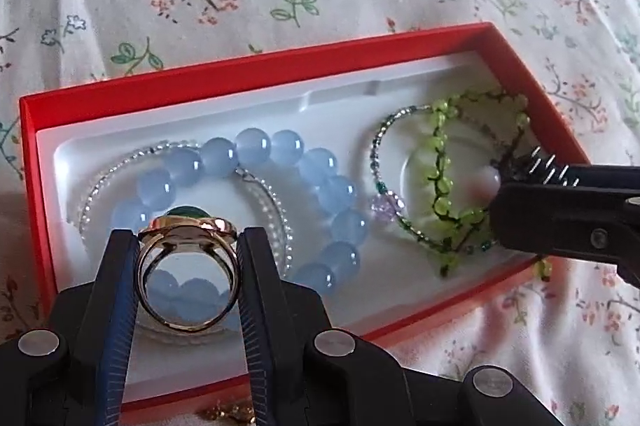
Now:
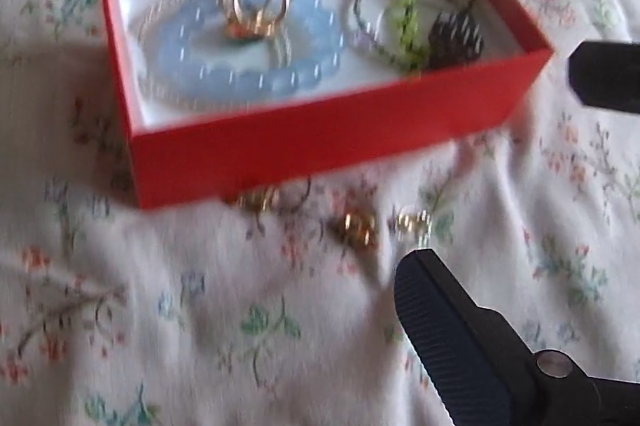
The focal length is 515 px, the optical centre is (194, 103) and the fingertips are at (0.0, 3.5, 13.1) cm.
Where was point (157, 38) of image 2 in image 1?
[104, 224]
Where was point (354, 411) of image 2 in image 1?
out of view
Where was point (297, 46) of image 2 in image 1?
[302, 227]
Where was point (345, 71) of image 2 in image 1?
[366, 271]
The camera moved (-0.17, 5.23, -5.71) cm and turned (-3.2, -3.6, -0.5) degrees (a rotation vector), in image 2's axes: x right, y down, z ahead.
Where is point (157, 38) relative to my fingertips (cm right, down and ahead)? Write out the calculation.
In image 1: (104, 224)
Lens distortion: small
Corrected for the turn = (104, 224) rotated by (3.2, 3.6, 0.5) degrees = (137, 192)
Parallax in y = 192 − 38 = 154 px
Pixels from centre = 192 − 103 = 89 px
Depth = (focal length × move down − pixels from centre × move ahead) ÷ parallax = (515 × 5.23 − 89 × (-5.71)) ÷ 154 = (2693.45 − (-508.19)) ÷ 154 = 3201.64 ÷ 154 = 20.8 cm
Right of the camera = (x − centre x) × depth ÷ focal length = (157 − 194) × 20.8 ÷ 515 = -1.5 cm
Down from the camera = (y − centre y) × depth ÷ focal length = (38 − 103) × 20.8 ÷ 515 = -2.6 cm
Offset = (right, down, depth) − fingertips = (-1.5, -2.6, 20.8) − (0.0, 3.5, 13.1) = (-1.5, -6.1, 7.7) cm
If I closed now, would that point be between the fingertips? no
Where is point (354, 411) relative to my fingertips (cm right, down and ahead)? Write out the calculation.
In image 1: out of view, so can't triangulate
Depth by eye ≈ 15.4 cm
Right of the camera ≈ 5.7 cm
Down from the camera ≈ 11.1 cm
Offset = (right, down, depth) − fingertips = (5.7, 11.1, 15.4) − (0.0, 3.5, 13.1) = (5.7, 7.6, 2.3) cm
If I closed now, would that point be between the fingertips? no
